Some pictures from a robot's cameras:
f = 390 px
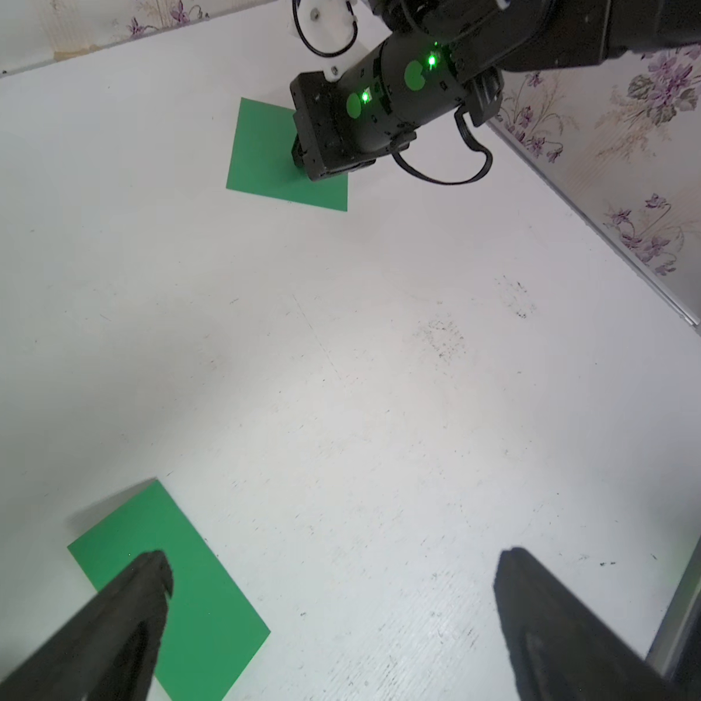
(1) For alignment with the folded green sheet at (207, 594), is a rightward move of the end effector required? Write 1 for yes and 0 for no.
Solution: 0
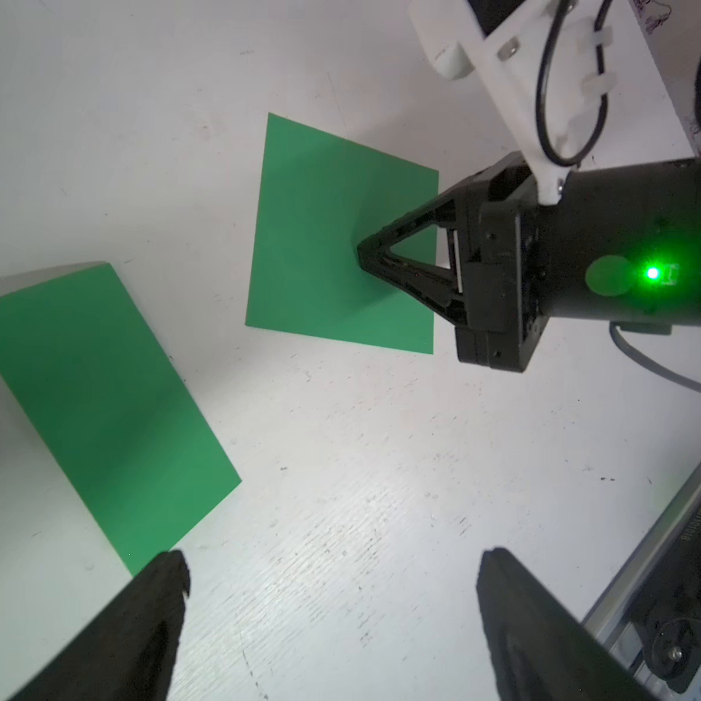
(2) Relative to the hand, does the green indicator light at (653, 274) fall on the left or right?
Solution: Right.
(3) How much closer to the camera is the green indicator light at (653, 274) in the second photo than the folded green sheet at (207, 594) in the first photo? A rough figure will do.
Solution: 11 cm.
